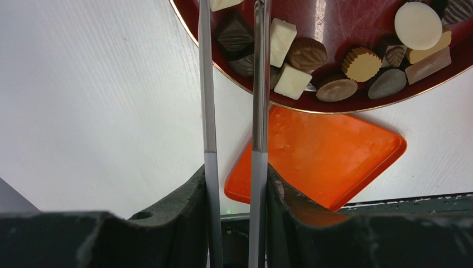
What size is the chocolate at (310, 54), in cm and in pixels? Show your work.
Actual size ≈ 3.4 cm
Endpoints: (287, 54), (327, 54)
Apparent size = 327 − 287 = 40 px
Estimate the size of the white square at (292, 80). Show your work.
Actual size ≈ 2.6 cm
Endpoints: (286, 95), (298, 70)
Apparent size = √((298 − 286)² + (95 − 70)²) = 28 px
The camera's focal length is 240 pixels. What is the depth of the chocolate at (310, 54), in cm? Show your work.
Depth = focal length × actual size ÷ apparent size = 240 × 3.4 ÷ 40 = 20.4 cm
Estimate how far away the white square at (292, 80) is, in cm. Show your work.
Depth = focal length × actual size ÷ apparent size = 240 × 2.6 ÷ 28 = 22.3 cm
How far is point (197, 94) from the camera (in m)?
0.248
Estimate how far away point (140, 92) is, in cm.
24.3
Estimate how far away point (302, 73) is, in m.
0.215
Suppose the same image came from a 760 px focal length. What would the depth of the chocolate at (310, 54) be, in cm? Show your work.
Depth = focal length × actual size ÷ apparent size = 760 × 3.4 ÷ 40 = 64.6 cm
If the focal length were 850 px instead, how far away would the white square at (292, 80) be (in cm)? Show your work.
Depth = focal length × actual size ÷ apparent size = 850 × 2.6 ÷ 28 = 78.9 cm
